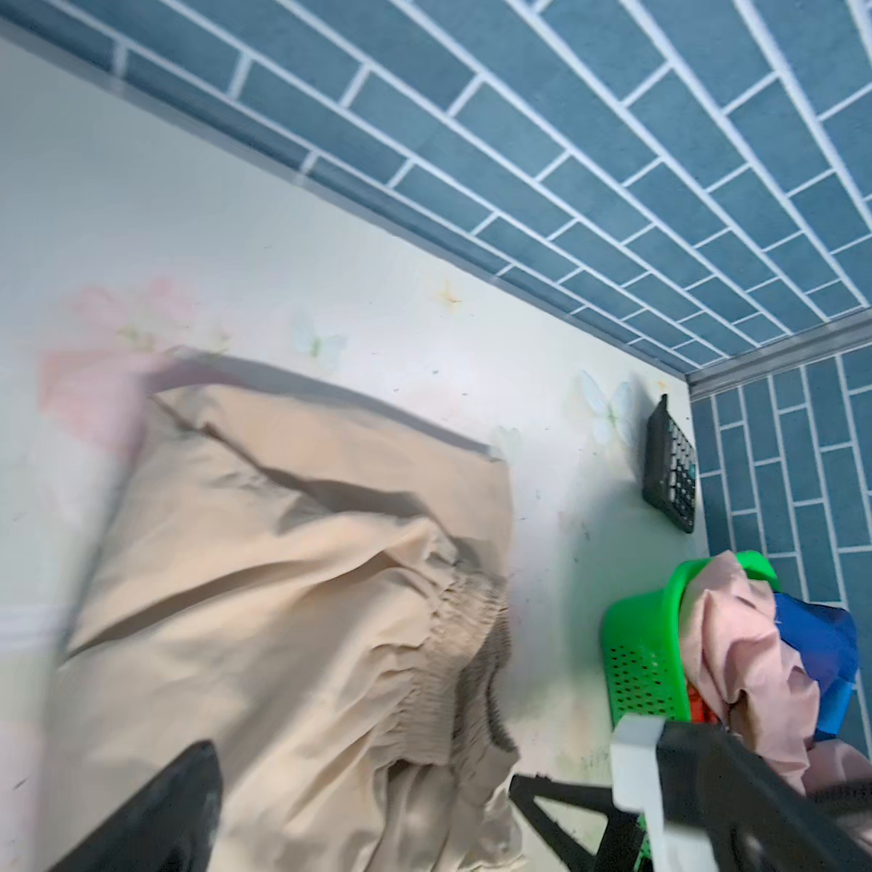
Is the basket at pixel (644, 670) less than 7.1 in away from the gripper tips or not? (yes/no)
Answer: no
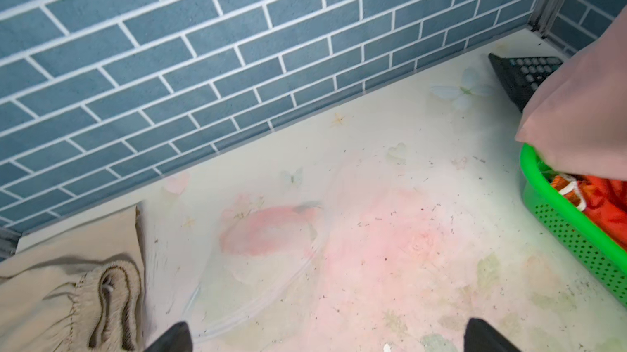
Is the basket at pixel (622, 270) less than 21 in away from the gripper tips or not? (yes/no)
Answer: yes
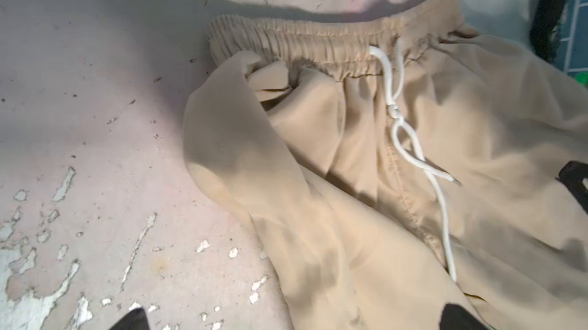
Is the waistband at pixel (329, 48) less than 18 in away from the gripper tips or not? (yes/no)
Answer: yes
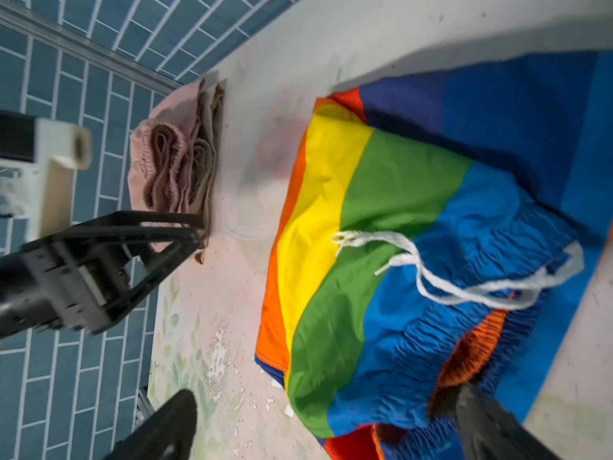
Is the cloth at pixel (540, 117) less than 5 in away from the gripper tips or not? (yes/no)
Answer: no
